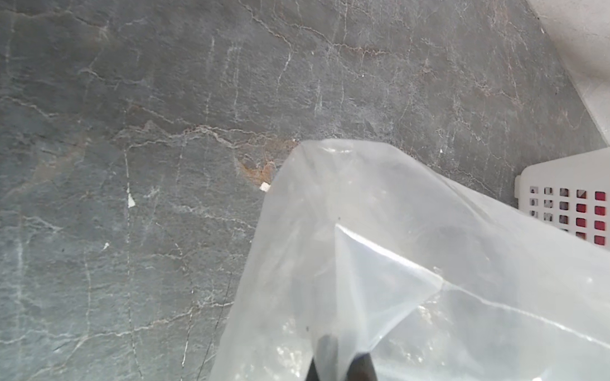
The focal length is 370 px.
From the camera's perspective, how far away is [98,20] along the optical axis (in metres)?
0.14

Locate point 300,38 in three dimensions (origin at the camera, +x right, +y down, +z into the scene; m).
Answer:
(-0.002, -0.076, 0.191)

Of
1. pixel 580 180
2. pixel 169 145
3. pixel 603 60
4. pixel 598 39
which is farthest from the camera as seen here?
pixel 603 60

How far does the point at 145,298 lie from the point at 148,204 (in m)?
0.04

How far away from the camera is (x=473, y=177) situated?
0.30 meters

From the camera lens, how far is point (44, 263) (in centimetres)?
14.0

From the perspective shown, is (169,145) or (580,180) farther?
(580,180)

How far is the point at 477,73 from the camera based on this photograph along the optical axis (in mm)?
294

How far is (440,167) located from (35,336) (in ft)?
0.78

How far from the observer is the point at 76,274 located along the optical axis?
0.14 m

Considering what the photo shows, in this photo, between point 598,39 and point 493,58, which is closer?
point 493,58

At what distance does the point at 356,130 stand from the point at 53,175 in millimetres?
145

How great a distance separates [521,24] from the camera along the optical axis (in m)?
0.34

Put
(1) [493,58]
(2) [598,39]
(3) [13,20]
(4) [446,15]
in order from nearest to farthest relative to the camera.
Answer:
(3) [13,20] → (4) [446,15] → (1) [493,58] → (2) [598,39]

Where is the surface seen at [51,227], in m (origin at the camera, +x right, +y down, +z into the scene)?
(-0.086, 0.011, 0.140)

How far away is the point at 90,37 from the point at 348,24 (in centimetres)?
13.0

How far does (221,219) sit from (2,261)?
2.88 inches

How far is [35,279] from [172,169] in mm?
55

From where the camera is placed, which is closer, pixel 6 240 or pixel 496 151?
pixel 6 240

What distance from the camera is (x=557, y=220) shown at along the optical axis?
29.9 cm

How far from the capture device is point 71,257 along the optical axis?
0.472 feet

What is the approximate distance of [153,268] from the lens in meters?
0.16

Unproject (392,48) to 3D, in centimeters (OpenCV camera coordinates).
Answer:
(5.8, -8.8, 23.2)
